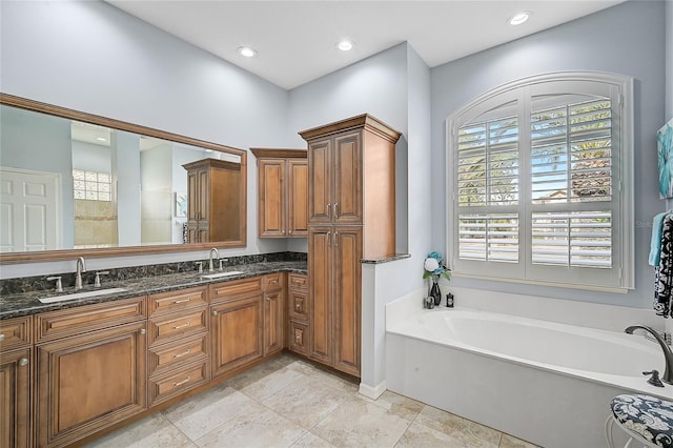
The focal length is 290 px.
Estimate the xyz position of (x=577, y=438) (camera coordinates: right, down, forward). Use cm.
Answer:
(142, 126, 171)

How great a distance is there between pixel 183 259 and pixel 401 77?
109 inches

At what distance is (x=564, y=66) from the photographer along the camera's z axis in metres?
2.55

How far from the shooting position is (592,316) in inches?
95.3

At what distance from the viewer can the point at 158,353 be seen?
2.07 metres

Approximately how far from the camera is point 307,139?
2.84m

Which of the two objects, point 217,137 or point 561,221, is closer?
point 561,221

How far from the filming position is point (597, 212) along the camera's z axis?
93.2 inches

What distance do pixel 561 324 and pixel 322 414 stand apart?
7.11 feet

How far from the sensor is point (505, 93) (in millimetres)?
2816

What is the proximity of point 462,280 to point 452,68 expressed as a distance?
90.1 inches

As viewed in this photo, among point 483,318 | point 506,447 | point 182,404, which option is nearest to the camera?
point 506,447

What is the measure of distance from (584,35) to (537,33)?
36cm

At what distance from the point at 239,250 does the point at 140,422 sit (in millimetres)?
1680

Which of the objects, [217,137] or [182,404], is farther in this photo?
[217,137]

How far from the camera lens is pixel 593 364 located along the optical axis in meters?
2.26

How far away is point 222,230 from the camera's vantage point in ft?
10.2

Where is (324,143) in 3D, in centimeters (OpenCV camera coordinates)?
(-11, -75, 272)

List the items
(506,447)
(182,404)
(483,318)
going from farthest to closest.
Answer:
(483,318) → (182,404) → (506,447)

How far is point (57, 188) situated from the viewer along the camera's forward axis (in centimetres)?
209

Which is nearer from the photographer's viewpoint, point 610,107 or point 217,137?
point 610,107

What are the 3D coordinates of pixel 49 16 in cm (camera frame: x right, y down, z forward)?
(-200, -145, 203)

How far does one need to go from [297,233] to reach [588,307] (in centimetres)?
282
